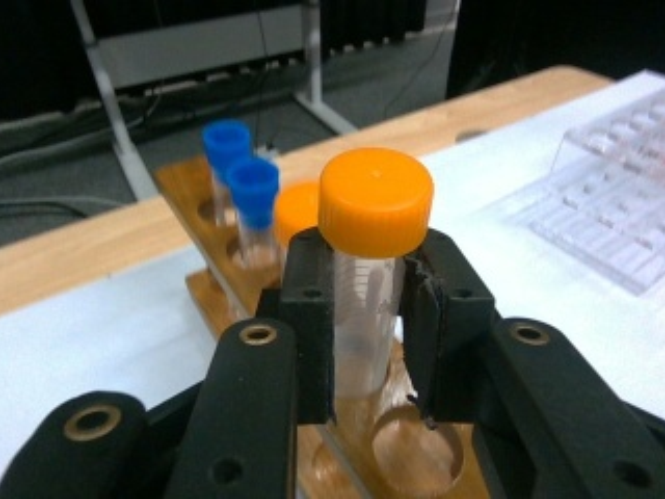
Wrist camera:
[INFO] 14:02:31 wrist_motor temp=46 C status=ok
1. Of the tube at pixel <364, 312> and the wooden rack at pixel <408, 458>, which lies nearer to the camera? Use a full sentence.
Between the tube at pixel <364, 312> and the wooden rack at pixel <408, 458>, the one closer to the camera is the tube.
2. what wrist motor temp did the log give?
The log gives 46 C.
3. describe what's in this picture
A black gripper holds a clear tube with an orange cap over a wooden rack with other capped tubes, on a table partly covered in white, with clear plastic racks or trays off to the right.
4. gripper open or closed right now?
It's closed on a clear tube.
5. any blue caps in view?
Yes, there are blue caps on tubes in the rack.
